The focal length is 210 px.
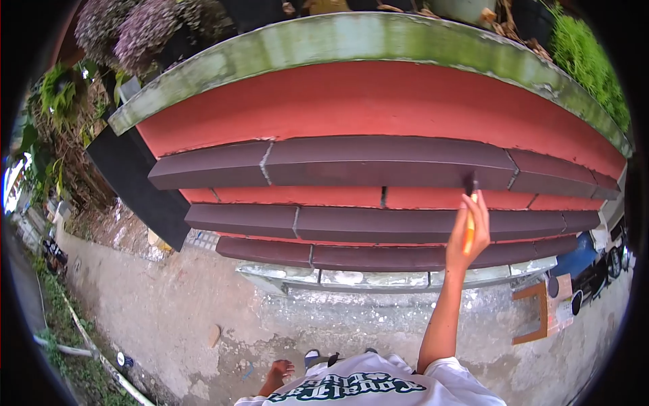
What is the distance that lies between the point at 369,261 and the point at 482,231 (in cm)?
57.3

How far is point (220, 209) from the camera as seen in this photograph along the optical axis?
0.76m

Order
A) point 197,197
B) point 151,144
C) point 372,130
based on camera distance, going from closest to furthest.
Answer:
point 372,130 < point 151,144 < point 197,197

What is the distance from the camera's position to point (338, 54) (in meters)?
0.24

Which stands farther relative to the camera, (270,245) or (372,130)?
(270,245)

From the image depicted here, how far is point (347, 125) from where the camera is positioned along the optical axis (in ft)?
1.43

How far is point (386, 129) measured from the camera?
0.42 metres

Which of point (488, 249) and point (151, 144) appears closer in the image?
point (151, 144)

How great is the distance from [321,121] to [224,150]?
295 mm

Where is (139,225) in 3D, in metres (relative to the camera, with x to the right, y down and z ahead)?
(-3.260, 0.378, 2.536)

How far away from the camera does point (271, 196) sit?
69.5 cm

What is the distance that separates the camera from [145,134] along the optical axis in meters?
0.49

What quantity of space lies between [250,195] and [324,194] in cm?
26.8

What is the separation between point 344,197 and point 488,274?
40.51 inches

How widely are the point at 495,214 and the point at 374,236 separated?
0.56 meters

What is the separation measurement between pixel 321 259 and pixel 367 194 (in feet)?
1.32

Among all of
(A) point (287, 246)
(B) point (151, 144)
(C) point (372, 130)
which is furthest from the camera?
(A) point (287, 246)

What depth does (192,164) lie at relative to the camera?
529 mm

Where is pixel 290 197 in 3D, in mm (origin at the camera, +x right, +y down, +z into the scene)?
(-112, -22, 684)

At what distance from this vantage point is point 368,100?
1.287 feet

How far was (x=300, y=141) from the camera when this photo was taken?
0.48m

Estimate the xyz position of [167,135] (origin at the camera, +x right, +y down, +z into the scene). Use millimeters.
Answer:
(-511, -224, 502)
